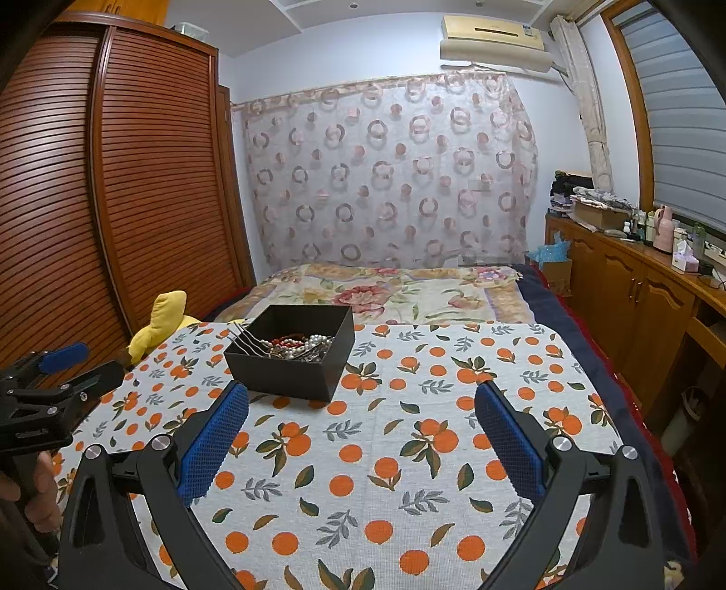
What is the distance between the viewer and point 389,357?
35.6cm

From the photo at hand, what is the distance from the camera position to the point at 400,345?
1.244 ft

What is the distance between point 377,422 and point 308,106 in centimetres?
229.7

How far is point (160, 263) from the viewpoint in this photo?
2.792ft

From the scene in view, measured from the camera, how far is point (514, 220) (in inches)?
72.77

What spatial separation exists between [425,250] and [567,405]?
6.539ft

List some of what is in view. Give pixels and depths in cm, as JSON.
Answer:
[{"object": "box", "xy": [290, 368], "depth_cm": 28.1}]

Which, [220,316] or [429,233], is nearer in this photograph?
[220,316]

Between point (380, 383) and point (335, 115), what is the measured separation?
214.3cm

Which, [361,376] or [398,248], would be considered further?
[398,248]

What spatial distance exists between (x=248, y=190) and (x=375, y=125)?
3.903ft

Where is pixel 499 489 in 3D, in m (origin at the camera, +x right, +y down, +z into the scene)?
(0.113, 0.149, 0.172)

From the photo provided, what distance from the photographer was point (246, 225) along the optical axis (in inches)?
86.11

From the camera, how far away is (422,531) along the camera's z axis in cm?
15.3

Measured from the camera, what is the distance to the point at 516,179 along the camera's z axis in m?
1.71

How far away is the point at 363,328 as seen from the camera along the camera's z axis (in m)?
0.43

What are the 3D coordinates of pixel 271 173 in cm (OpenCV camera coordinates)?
(-74.6, -109.4, 204.1)

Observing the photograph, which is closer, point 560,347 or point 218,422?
point 218,422
